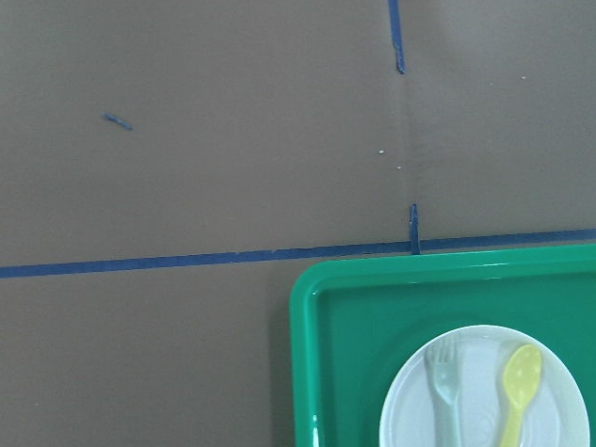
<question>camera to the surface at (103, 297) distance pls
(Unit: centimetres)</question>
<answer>Its depth is about 38.9cm.</answer>
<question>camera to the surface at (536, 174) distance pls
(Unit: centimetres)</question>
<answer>Its depth is about 42.8cm.</answer>
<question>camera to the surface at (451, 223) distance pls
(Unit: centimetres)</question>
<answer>Its depth is about 41.7cm.</answer>
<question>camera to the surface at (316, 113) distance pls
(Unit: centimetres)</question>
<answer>Its depth is about 42.1cm.</answer>
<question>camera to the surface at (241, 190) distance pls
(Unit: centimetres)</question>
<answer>Its depth is about 40.8cm.</answer>
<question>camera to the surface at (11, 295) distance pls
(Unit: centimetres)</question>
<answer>Its depth is about 38.4cm.</answer>
